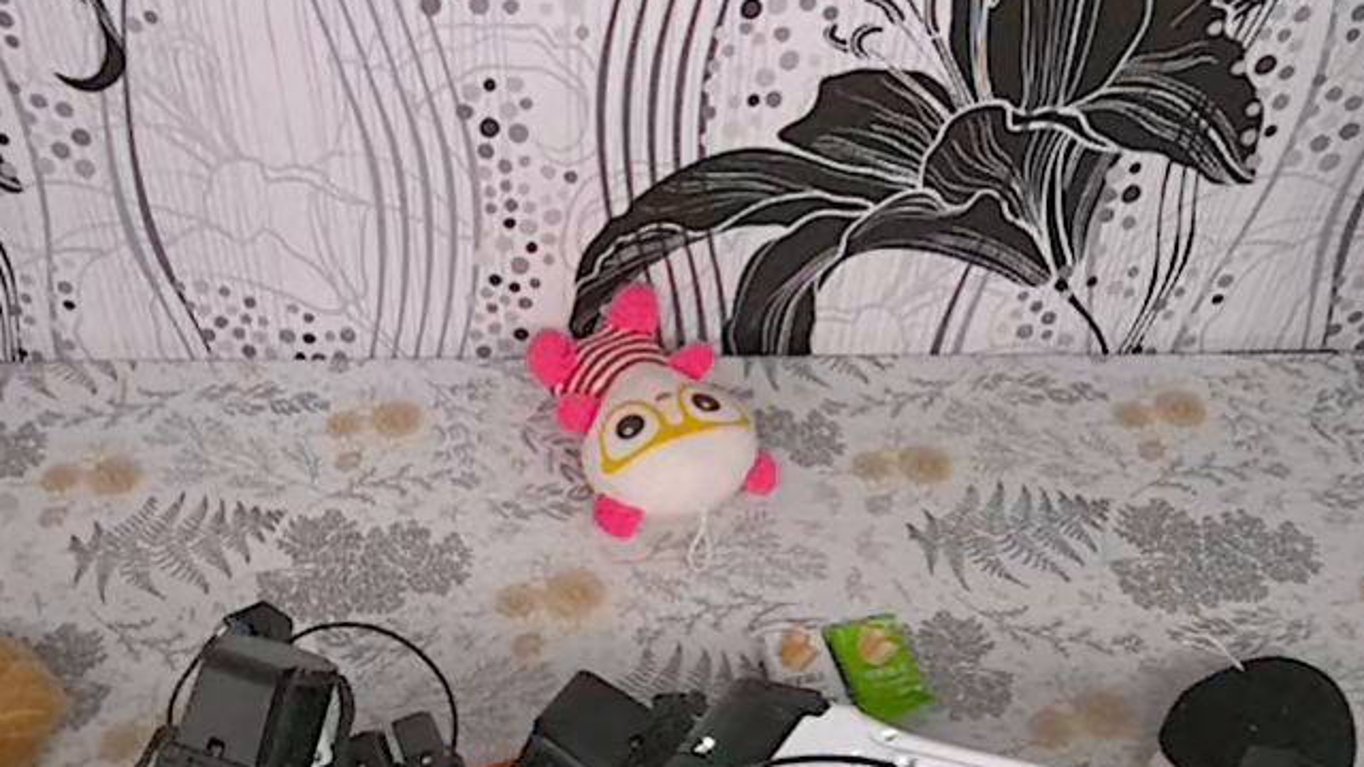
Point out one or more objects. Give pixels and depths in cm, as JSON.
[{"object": "white pink owl plush", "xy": [657, 435], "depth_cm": 109.8}]
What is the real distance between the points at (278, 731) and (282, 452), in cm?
53.3
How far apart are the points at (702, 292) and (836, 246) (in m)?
0.11
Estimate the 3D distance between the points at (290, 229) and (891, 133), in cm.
44.9
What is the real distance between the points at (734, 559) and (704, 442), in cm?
8.7
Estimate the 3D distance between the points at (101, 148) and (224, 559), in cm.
30.7
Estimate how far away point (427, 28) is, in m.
1.04
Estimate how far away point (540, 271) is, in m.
1.21
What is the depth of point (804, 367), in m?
1.25
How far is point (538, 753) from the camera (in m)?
0.75
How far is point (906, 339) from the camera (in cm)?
126.0
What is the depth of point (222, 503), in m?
1.16
